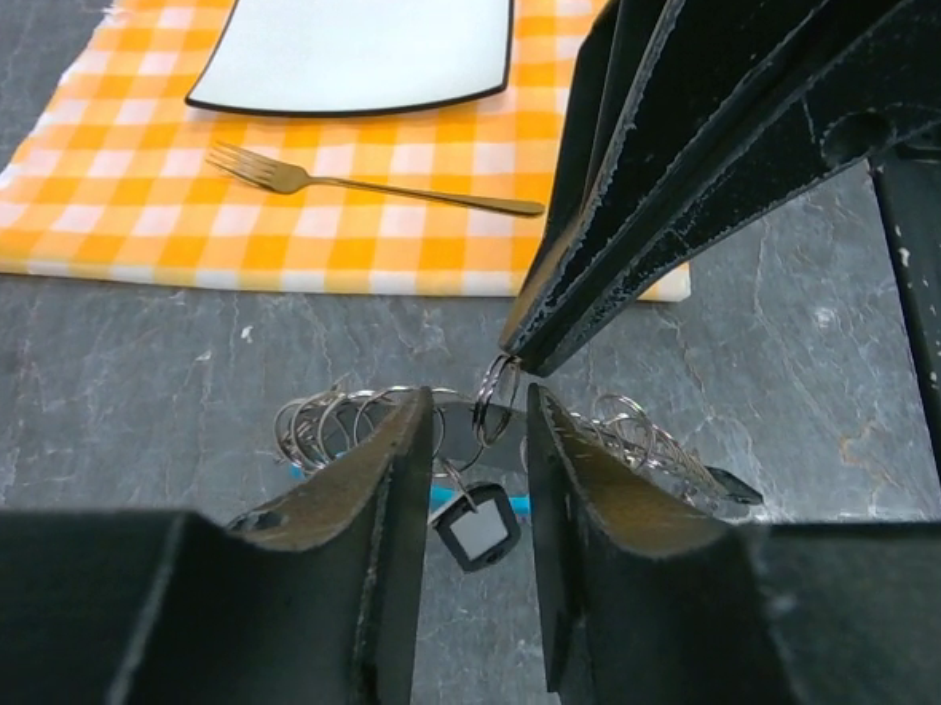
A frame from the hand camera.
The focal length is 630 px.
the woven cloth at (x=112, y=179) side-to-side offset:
9.6 inches to the left
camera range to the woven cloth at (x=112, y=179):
16.1 inches
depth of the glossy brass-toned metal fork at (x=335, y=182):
15.3 inches
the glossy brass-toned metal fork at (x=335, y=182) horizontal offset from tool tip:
3.6 inches to the left
